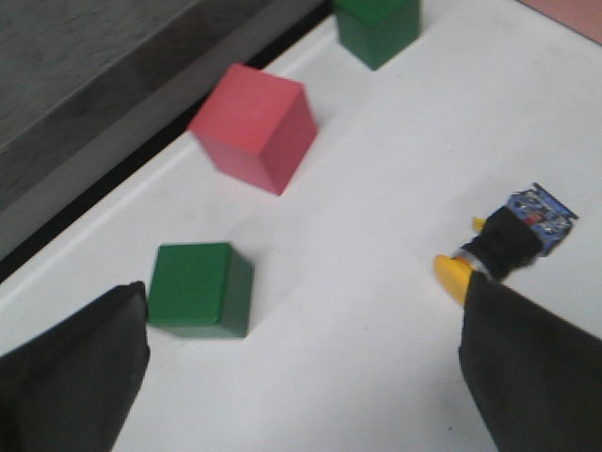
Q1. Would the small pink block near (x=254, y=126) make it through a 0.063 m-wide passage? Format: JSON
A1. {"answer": false}

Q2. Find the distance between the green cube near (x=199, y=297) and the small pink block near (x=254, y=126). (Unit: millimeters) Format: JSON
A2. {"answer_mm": 113}

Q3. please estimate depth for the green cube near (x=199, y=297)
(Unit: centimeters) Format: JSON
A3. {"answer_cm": 27.0}

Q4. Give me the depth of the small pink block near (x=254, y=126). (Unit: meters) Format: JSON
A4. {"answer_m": 0.302}

